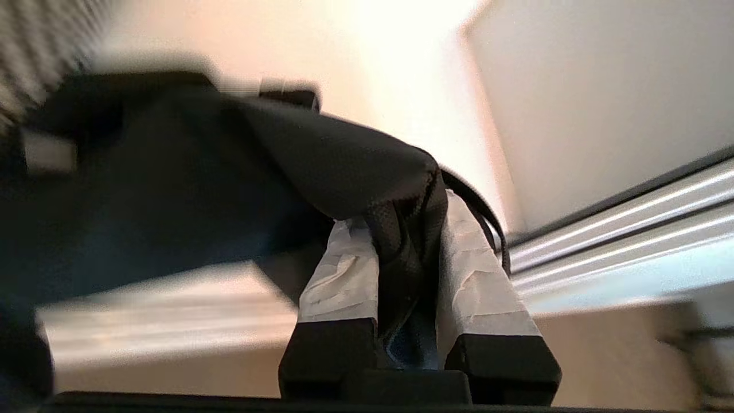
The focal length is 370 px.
In terms of distance to the camera, between the spot at (x=549, y=96) and the spot at (x=217, y=336) the larger belongs to the spot at (x=217, y=336).
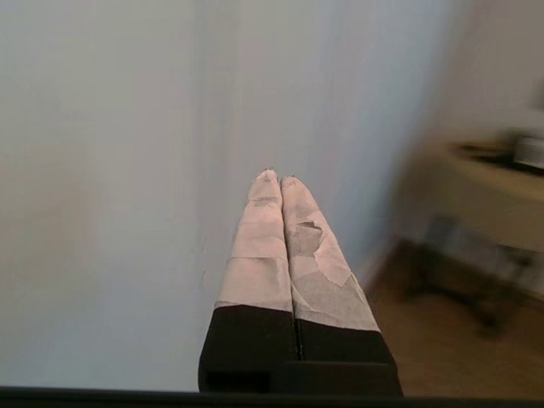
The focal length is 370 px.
In terms of distance to the camera, between the spot at (x=22, y=147) and the spot at (x=508, y=158) the larger belongs to the spot at (x=508, y=158).
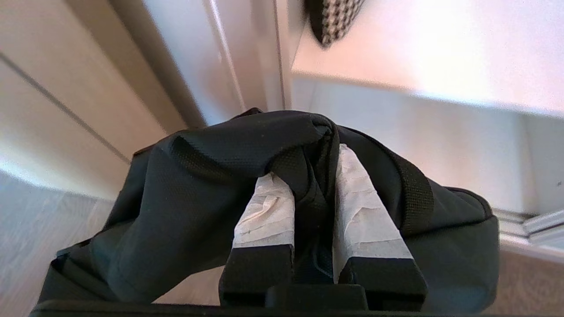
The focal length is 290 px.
In terms of distance to the camera, between the spot at (x=402, y=110) and the spot at (x=284, y=85) the larger belongs to the spot at (x=402, y=110).
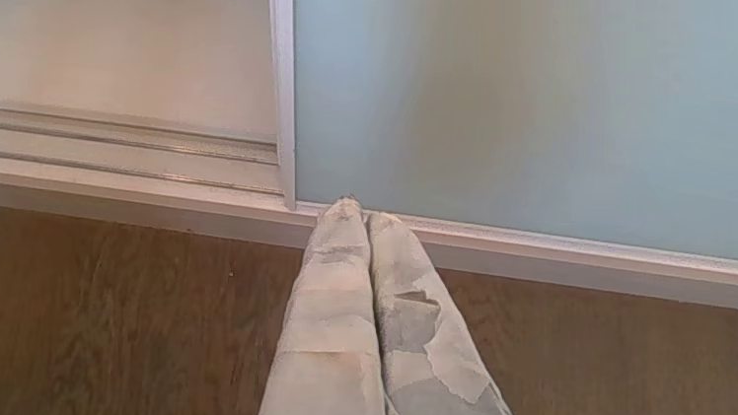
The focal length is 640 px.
In terms of distance to the camera, between the spot at (x=693, y=119) and the spot at (x=207, y=16) the larger belongs to the spot at (x=207, y=16).
